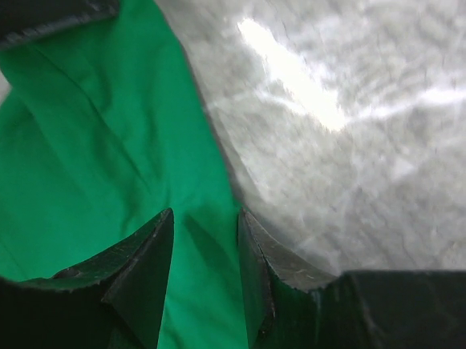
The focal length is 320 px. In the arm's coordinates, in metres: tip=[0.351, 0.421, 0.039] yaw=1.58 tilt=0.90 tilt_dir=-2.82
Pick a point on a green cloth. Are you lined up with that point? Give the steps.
Green cloth: pixel (98, 142)
Where the gripper would land, going straight down: (217, 212)
Offset right in the picture ≈ -0.072 m
Offset up in the picture ≈ 0.038 m
Picture right, in the arm's axes = (cos(yaw), sin(yaw)) = (cos(1.58), sin(1.58)) = (-0.009, 1.000)
Picture up, in the arm's axes = (-sin(yaw), cos(yaw)) = (-1.000, -0.009)
Move = offset right × picture right + offset up × picture up = -0.072 × (-0.009, 1.000) + 0.038 × (-1.000, -0.009) = (-0.037, -0.072) m
Target = tip + move = (0.351, 0.421) + (-0.037, -0.072) = (0.314, 0.349) m
Distance to move = √((-0.037)² + (-0.072)²) = 0.081 m
Lined up (within 0.02 m)? 0.081 ≥ 0.02, so no
